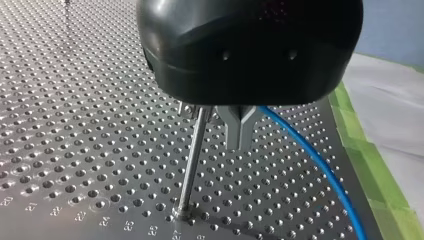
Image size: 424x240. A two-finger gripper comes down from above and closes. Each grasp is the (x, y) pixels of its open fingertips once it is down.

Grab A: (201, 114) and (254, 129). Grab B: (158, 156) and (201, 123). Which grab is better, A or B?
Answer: B

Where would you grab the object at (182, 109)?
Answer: [[176, 127], [210, 155]]

